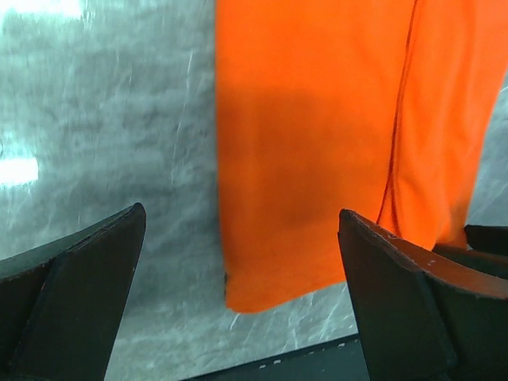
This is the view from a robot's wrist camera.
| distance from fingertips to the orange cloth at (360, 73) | 10.6 cm |
